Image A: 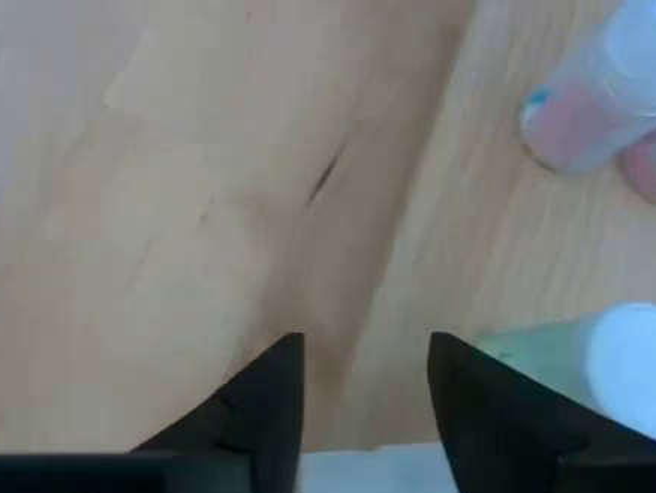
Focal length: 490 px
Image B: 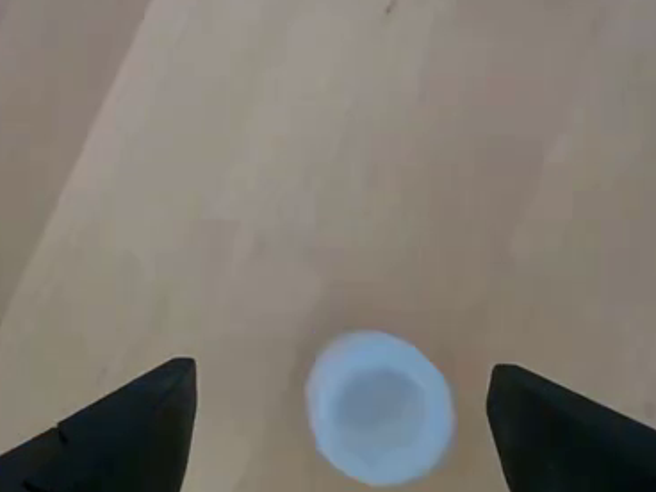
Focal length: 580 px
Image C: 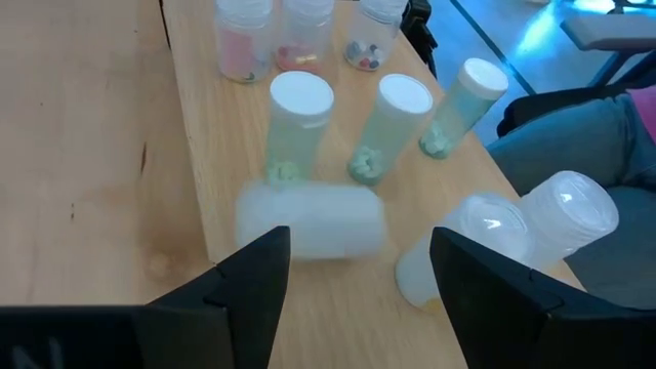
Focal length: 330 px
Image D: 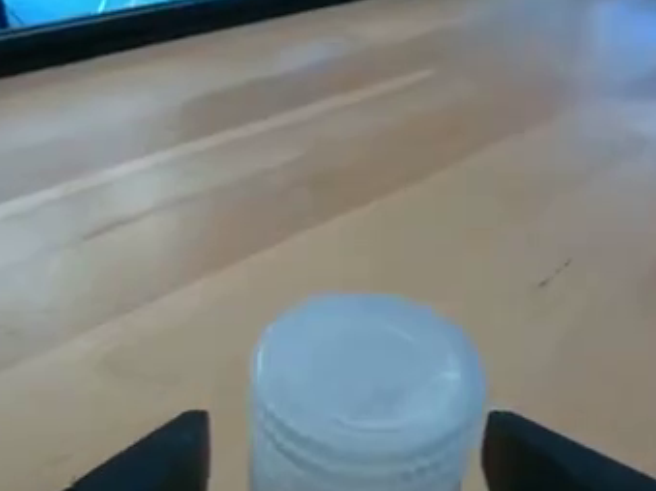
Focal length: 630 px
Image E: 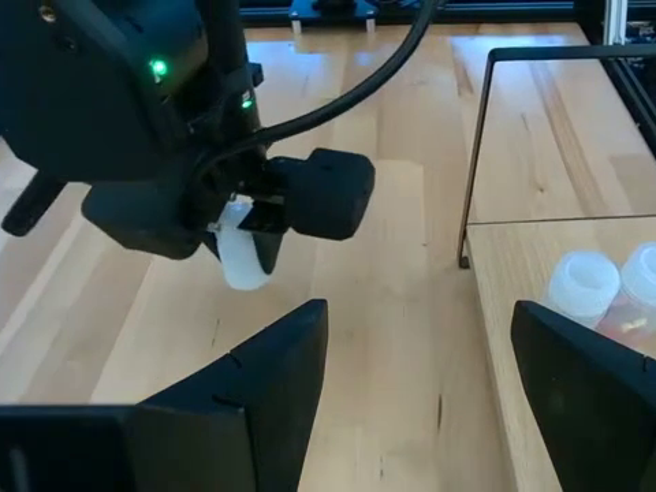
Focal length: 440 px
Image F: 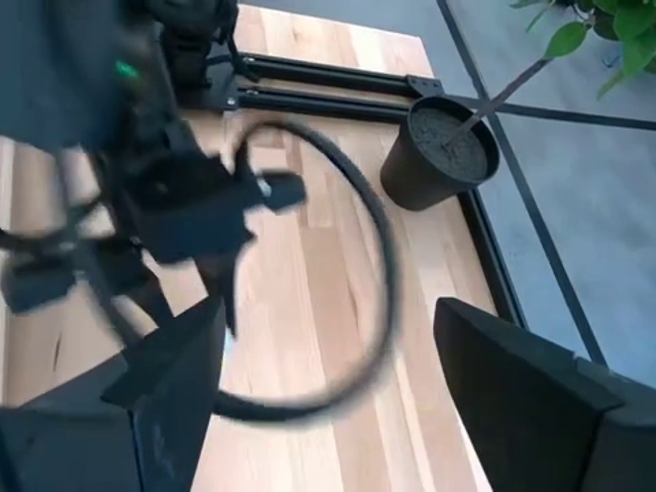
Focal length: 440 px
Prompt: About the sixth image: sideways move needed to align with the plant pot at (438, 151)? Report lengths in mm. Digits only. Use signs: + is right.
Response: 160

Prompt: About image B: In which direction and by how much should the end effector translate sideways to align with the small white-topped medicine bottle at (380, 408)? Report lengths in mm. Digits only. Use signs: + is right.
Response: 17

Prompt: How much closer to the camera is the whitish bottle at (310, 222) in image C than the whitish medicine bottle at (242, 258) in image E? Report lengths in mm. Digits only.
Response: 168

